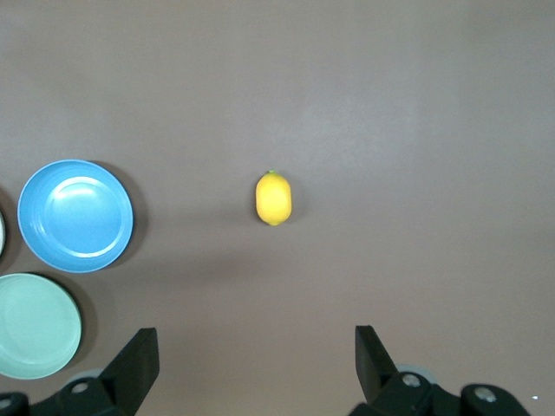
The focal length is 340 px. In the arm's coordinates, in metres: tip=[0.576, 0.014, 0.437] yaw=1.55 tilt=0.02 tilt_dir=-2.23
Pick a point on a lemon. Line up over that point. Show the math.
Lemon: pixel (272, 186)
Spot straight below the gripper: (274, 221)
Offset right in the picture ~ -0.003 m
Offset up in the picture ~ 0.056 m
Picture right, in the arm's axes = (cos(yaw), sin(yaw)) = (cos(1.55), sin(1.55)) = (0.021, 1.000)
Picture up, in the arm's axes = (-sin(yaw), cos(yaw)) = (-1.000, 0.021)
Move = offset right * picture right + offset up * picture up = -0.003 * (0.021, 1.000) + 0.056 * (-1.000, 0.021) = (-0.056, -0.002) m
New position = tip + move = (0.576, 0.014) + (-0.056, -0.002) = (0.520, 0.012) m
Distance to move = sqrt((-0.056)**2 + (-0.002)**2) = 0.056 m
Lined up already (within 0.02 m)? 0.056 >= 0.02, so no
